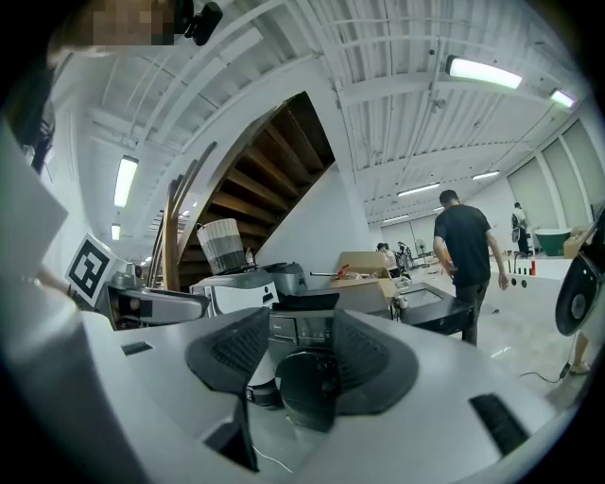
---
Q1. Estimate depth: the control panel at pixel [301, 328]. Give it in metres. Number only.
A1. 0.57

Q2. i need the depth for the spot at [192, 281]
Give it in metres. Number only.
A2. 1.72

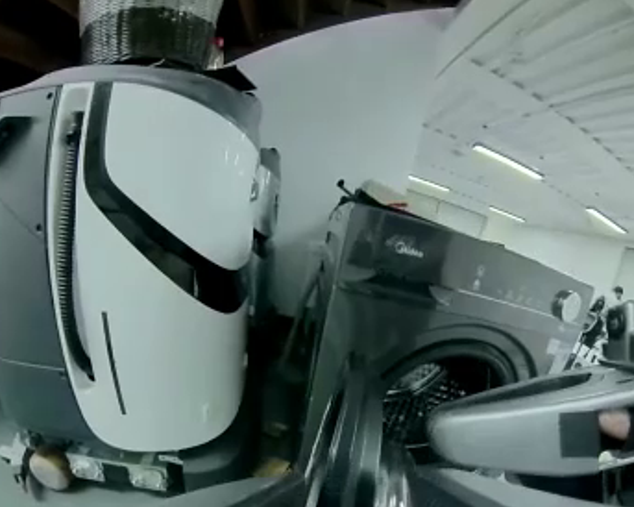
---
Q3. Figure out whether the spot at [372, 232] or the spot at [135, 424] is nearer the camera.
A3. spot at [372, 232]

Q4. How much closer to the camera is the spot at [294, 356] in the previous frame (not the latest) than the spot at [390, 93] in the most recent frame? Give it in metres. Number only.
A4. 1.28

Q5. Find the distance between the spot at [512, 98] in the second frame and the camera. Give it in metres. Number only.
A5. 2.54

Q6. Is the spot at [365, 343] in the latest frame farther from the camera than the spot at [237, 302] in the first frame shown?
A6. no

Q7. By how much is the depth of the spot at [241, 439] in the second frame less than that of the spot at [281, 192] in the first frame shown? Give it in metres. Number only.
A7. 1.28

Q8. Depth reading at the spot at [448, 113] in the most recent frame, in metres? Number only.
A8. 3.44

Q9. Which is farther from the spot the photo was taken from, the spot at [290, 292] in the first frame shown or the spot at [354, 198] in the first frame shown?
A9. spot at [354, 198] in the first frame shown

